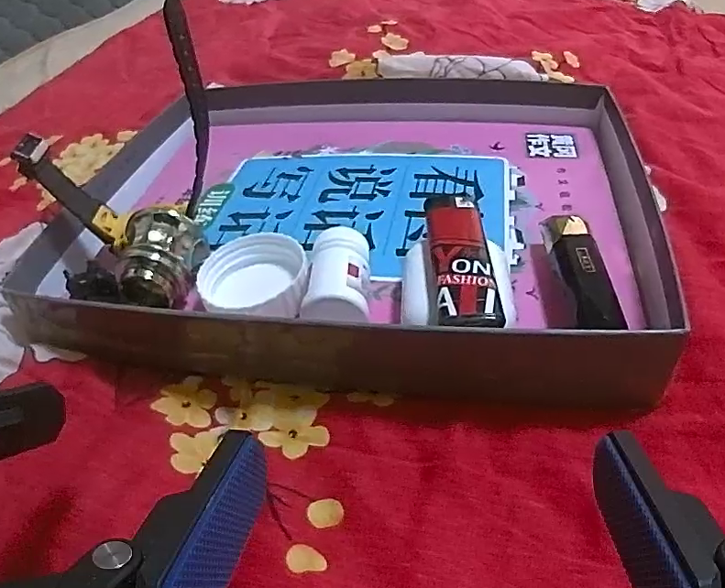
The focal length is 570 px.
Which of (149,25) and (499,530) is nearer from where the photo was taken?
(499,530)

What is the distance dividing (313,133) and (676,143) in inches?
9.83

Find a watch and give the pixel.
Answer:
(115, 212)

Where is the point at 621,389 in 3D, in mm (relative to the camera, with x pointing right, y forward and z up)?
(95, 191, -36)

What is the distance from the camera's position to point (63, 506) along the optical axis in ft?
0.606

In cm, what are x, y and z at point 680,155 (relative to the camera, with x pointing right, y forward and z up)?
(20.7, 32.2, 9.2)

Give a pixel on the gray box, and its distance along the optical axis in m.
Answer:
(352, 364), 0.208 m

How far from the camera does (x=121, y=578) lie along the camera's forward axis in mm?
71

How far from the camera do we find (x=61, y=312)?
0.760 feet

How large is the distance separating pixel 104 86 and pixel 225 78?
0.157 metres

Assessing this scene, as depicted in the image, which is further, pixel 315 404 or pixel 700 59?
pixel 700 59

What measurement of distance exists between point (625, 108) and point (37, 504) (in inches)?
17.13

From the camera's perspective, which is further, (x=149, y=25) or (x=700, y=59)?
(x=149, y=25)

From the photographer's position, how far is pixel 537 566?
15.6 cm

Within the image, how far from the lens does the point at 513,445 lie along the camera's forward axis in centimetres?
19.3

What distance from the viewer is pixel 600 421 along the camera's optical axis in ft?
0.631

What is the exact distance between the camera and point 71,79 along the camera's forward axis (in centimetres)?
54.4

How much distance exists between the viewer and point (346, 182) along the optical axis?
31.9cm

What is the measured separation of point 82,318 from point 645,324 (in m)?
0.241
